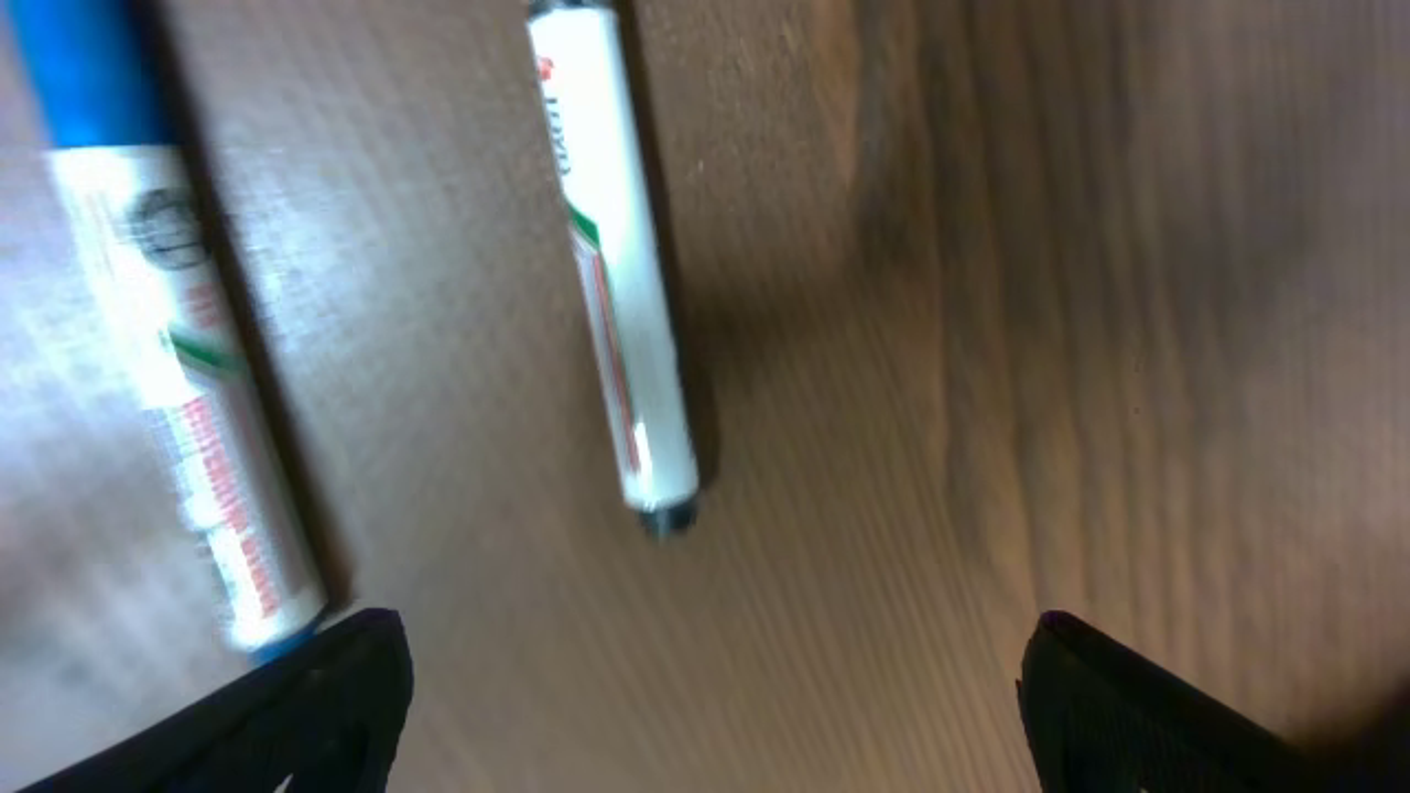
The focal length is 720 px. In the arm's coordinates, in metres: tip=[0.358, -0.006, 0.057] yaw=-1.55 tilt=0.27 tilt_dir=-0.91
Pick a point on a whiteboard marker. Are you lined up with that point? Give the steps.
Whiteboard marker: at (644, 397)
Where the gripper would land: (650, 493)
Gap right in the image: about -0.001 m
Gap up in the image: about 0.020 m
Image right, in the arm's axes = (cos(yaw), sin(yaw)) = (cos(-1.55), sin(-1.55)) = (0.021, -1.000)
Image up, in the arm's axes = (-sin(yaw), cos(yaw)) = (1.000, 0.021)
Move = gap right * image right + gap up * image up = -0.001 * (0.021, -1.000) + 0.020 * (1.000, 0.021) = (0.020, 0.001) m
Goal = tip + move = (0.358, -0.006) + (0.020, 0.001) = (0.378, -0.005) m
Distance to move = sqrt(0.020^2 + 0.001^2) = 0.02002 m
Lined up (within 0.02 m)? 0.02002 >= 0.02, so no
